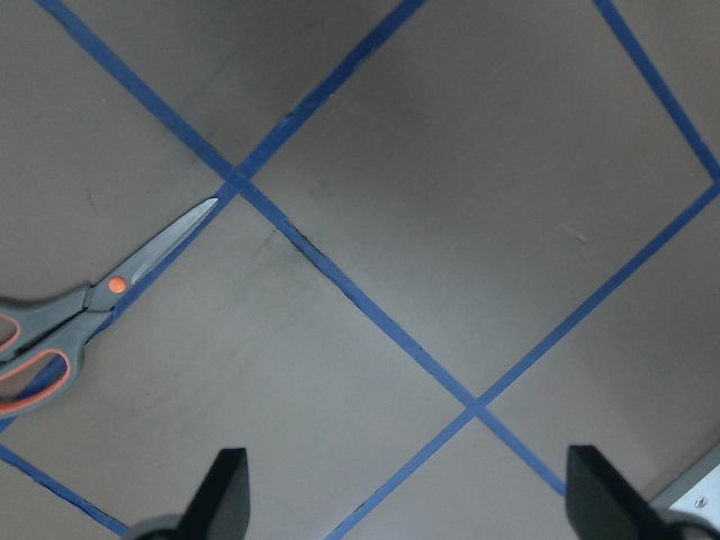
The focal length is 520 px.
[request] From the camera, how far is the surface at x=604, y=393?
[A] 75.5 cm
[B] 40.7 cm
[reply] [B] 40.7 cm
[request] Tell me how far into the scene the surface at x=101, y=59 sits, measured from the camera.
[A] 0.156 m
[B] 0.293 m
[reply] [B] 0.293 m
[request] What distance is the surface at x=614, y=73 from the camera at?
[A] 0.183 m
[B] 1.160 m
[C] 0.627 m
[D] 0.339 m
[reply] [D] 0.339 m
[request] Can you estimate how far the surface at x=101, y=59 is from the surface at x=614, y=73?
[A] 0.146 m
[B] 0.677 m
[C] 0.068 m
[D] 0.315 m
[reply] [D] 0.315 m
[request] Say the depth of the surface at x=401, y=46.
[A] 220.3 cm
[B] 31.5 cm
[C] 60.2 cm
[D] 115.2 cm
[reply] [B] 31.5 cm
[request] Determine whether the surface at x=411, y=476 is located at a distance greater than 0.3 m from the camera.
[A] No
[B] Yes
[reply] [B] Yes
